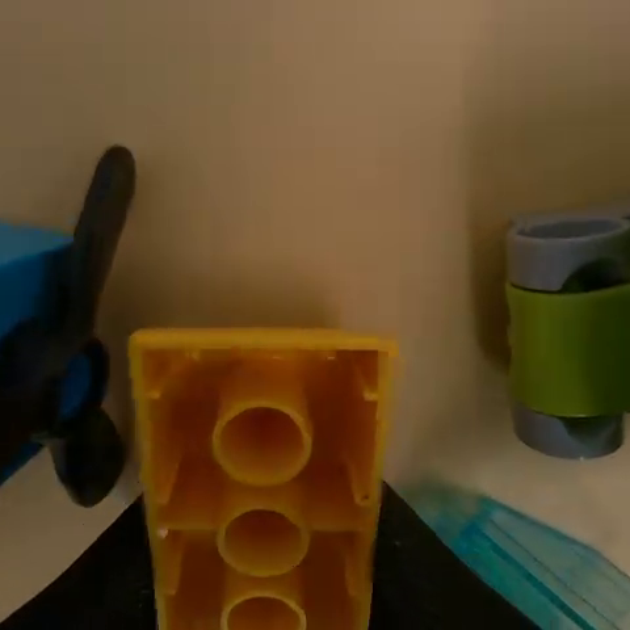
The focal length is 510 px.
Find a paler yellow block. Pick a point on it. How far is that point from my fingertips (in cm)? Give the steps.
Where the fingertips would meet: at (265, 506), depth ≈ 9.5 cm
Paler yellow block: at (261, 420), depth ≈ 7.6 cm
Ahead = object depth − fingertip depth = 7.6 − 9.5 = -1.9 cm
Right of the fingertips ≈ -0.1 cm
Down from the fingertips ≈ -2.0 cm
Distance = √(ahead² + right² + down²) = √((-1.9)² + (-0.1)² + (-2.0)²) = 2.8 cm
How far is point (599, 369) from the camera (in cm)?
6.8
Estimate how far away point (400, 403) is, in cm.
9.0
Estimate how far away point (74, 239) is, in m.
0.07
